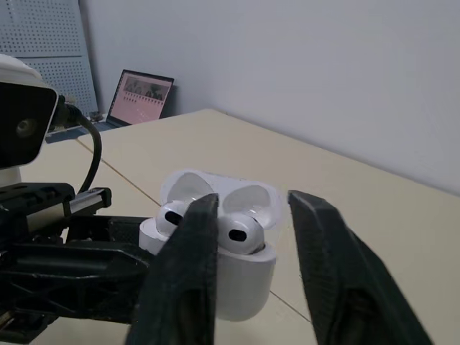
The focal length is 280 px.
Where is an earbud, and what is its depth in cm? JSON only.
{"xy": [241, 236], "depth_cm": 9.5}
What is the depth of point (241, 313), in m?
0.101
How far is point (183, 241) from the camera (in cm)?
6.8
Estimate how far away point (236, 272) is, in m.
0.095
